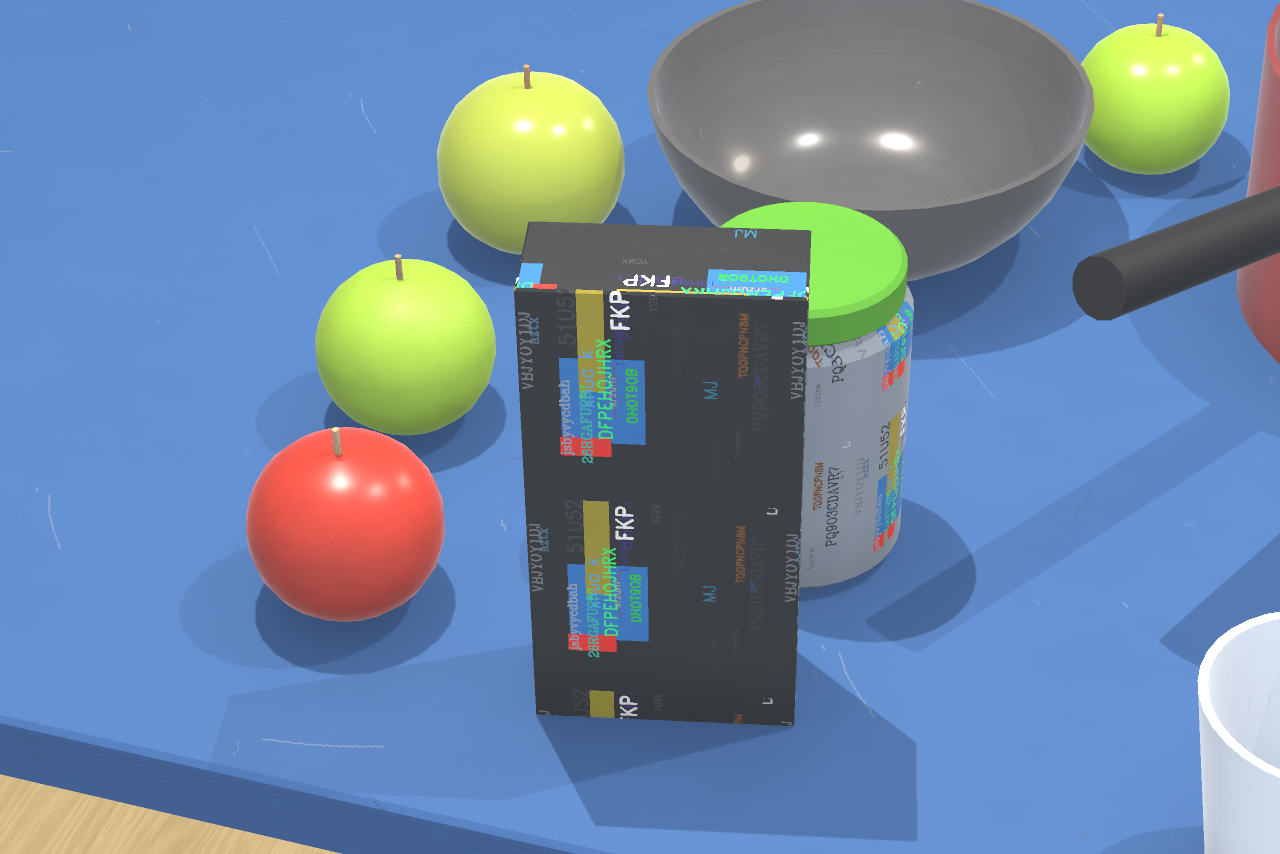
Range to pixel (515,69)? Give it in inches.
Answer: 48.0 inches
From the bowl seen at (875,117), how far is the box seen at (663,467)? Give it in inches.
Answer: 15.4 inches
Q: distance between pixel (515,69) and pixel (41,26)? Give it in inches.
Answer: 9.5 inches
